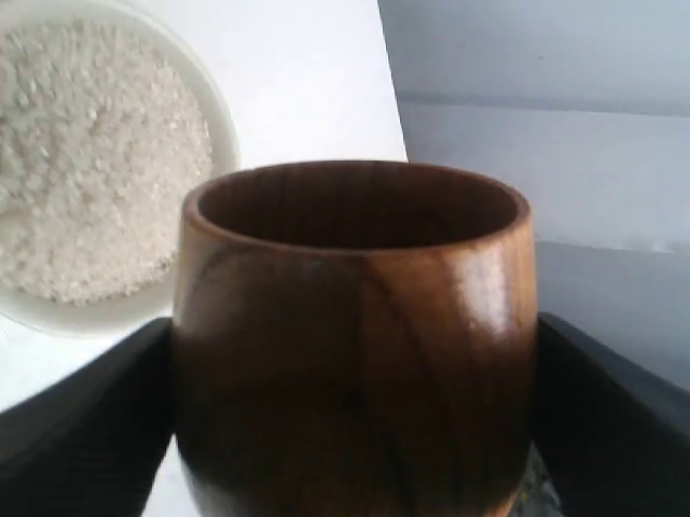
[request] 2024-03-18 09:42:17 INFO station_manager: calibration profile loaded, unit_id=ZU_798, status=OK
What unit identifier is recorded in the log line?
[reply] The unit identifier recorded in the log line is ZU_798.
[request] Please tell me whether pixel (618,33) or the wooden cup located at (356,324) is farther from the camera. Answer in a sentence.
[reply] From the camera's viewpoint, the farther of pixel (618,33) and the wooden cup located at (356,324) is pixel (618,33).
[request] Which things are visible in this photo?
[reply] A wooden cup, a round pale dish with speckled contents, dark gripper fingers and a white surface
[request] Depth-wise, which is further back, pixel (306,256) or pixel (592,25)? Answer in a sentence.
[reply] Comparing pixel (592,25) and pixel (306,256), the more distant object is pixel (592,25).
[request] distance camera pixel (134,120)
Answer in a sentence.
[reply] Measured from the camera, pixel (134,120) is 220 mm away.
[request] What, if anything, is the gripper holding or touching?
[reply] A brown wooden cup
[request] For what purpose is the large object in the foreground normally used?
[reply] Holding drinks or small items
